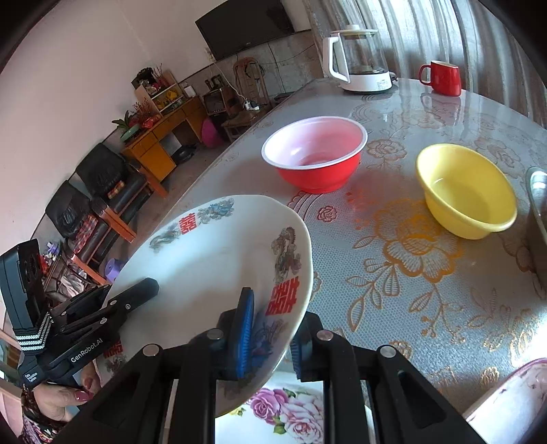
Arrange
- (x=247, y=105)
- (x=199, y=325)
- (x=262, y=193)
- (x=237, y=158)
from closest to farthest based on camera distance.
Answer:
(x=199, y=325) → (x=262, y=193) → (x=237, y=158) → (x=247, y=105)

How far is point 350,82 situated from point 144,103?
110.82 inches

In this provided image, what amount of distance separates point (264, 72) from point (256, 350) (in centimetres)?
227.5

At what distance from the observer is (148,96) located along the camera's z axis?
1.929 m

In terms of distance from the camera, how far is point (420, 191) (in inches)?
6.92

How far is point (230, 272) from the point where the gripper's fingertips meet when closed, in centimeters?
5.0

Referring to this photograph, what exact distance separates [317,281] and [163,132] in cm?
269.1

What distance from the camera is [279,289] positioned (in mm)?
113

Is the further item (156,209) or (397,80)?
(156,209)

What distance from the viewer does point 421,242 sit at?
5.81 inches

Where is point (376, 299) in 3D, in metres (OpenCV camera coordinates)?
(0.081, 0.046, 0.138)

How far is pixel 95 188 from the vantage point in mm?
1802

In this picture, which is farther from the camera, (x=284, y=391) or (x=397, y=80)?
(x=397, y=80)

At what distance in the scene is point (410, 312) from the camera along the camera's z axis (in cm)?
12.1

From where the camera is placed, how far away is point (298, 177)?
0.191 m

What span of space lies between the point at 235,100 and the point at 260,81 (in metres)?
0.439

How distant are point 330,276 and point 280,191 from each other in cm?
12.7

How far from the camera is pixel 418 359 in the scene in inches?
3.91

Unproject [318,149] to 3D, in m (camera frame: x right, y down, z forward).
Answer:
(0.063, -0.113, 0.245)

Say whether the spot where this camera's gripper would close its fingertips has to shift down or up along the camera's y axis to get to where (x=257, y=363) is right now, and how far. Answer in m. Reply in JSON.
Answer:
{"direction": "down", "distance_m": 0.022}

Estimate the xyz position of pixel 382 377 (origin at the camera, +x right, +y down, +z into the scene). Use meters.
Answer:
(0.040, 0.049, 0.054)

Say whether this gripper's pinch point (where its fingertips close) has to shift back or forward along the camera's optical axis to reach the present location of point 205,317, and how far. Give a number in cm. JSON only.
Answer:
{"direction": "forward", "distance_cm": 2.5}

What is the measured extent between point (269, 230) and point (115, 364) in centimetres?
17.6

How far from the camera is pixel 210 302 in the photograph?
16.0cm

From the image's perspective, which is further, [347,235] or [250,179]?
[250,179]

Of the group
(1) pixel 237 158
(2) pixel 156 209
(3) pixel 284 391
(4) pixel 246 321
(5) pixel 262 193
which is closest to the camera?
(4) pixel 246 321

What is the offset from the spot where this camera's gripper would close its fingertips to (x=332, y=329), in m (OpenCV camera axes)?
(0.045, 0.030, 0.010)
